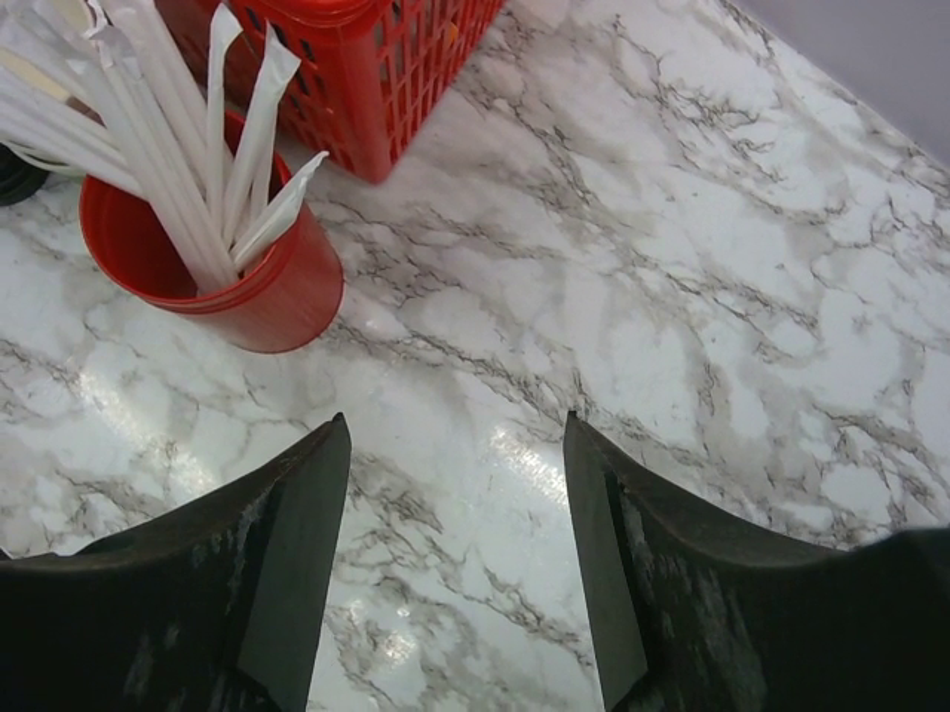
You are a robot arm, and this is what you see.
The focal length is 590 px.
Along the tool axis, the cup at (285, 300) sits beyond the tool tip by 16 cm.
With respect to the fingers, the cup at (285, 300) is located on the left.
